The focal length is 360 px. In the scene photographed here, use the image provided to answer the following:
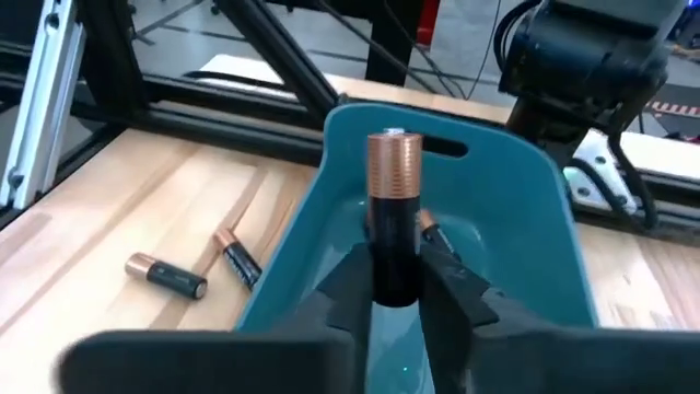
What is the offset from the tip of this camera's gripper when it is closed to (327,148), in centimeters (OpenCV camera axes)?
(-2.9, -5.1, 12.2)

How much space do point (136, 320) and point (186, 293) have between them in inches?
1.15

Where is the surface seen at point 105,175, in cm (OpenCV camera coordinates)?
(-19.9, -1.8, 27.8)

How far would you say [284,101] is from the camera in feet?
1.134

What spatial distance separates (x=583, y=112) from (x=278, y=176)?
0.230 m

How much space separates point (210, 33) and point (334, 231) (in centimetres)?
262.3

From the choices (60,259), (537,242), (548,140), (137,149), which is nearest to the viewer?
(537,242)

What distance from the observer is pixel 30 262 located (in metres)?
0.218

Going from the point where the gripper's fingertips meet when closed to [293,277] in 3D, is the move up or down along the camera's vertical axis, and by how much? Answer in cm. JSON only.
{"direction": "down", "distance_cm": 2.7}

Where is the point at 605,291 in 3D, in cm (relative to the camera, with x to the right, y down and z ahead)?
(17.7, 6.6, 24.8)

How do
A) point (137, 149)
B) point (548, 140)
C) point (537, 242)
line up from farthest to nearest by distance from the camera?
point (137, 149), point (548, 140), point (537, 242)

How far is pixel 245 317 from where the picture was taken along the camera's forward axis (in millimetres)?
147

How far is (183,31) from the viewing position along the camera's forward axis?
2380mm

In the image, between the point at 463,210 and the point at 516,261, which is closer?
the point at 516,261

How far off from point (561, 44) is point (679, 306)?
20.0 centimetres

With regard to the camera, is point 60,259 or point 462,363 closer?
point 462,363

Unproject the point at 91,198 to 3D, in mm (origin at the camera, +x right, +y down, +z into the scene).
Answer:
(-197, 0, 260)

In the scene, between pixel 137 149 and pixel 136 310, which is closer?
pixel 136 310

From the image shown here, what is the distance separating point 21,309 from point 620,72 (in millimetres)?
371

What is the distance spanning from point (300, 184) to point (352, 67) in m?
2.139

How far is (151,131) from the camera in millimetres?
322

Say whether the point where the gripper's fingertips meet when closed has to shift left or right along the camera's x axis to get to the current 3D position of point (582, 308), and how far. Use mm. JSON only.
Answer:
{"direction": "right", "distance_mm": 83}

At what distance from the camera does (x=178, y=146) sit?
31.3 centimetres

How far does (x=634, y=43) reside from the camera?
0.667ft

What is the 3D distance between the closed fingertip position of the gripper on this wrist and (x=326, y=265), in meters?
0.134

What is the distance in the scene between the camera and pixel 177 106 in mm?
330

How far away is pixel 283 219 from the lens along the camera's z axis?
265 millimetres
